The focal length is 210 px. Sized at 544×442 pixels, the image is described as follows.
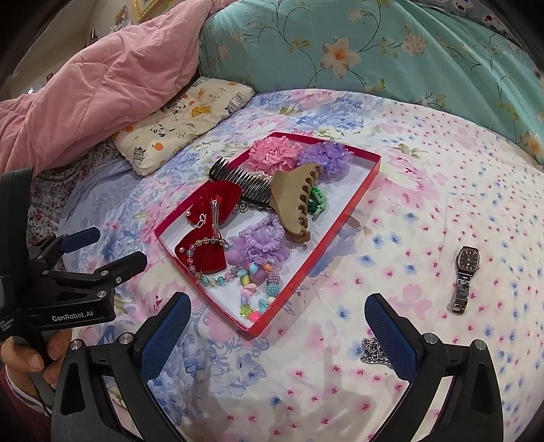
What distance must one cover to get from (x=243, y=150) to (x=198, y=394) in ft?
1.396

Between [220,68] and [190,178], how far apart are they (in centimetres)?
51.1

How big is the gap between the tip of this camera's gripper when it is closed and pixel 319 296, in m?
0.085

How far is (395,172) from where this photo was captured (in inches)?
11.10

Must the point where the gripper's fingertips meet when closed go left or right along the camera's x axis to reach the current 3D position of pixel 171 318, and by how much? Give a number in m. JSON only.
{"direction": "left", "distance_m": 0.050}

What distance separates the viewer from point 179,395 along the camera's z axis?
0.154 metres

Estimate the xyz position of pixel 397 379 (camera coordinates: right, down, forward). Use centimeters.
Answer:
(11.0, 13.2, 13.1)

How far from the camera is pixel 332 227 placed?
0.693 feet

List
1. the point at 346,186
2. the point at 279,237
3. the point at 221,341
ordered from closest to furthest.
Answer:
1. the point at 221,341
2. the point at 279,237
3. the point at 346,186

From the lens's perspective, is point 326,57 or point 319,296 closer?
point 319,296

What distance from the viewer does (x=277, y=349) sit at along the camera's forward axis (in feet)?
0.563

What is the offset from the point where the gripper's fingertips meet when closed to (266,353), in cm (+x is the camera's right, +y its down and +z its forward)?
(-1.0, 7.4, 4.2)

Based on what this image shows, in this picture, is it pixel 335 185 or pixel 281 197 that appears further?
pixel 335 185

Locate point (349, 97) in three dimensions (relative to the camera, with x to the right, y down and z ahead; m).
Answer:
(0.177, -0.328, 0.406)

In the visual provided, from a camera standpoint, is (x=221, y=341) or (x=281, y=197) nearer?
(x=221, y=341)

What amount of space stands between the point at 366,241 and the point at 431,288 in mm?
95

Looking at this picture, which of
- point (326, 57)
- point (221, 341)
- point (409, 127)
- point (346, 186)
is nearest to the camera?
point (221, 341)

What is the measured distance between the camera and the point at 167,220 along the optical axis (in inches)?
11.30

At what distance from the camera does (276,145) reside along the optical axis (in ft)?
1.078

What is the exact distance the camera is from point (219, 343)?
18.2 centimetres

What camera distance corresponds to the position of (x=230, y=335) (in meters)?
0.186

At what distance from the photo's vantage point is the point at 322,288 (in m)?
0.203

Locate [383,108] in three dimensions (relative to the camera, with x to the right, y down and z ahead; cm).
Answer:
(24.8, -28.7, 37.4)

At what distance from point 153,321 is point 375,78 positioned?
0.580 meters

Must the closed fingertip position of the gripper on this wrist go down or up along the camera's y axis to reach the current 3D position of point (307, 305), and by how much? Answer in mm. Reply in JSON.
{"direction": "down", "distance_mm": 34}

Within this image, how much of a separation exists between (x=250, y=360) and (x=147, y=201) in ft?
1.234

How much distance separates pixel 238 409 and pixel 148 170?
0.528 meters
